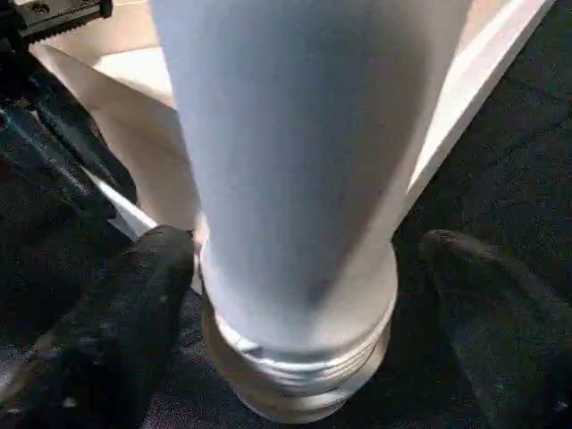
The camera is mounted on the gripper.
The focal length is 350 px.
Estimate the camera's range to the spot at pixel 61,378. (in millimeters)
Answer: 52 millimeters.
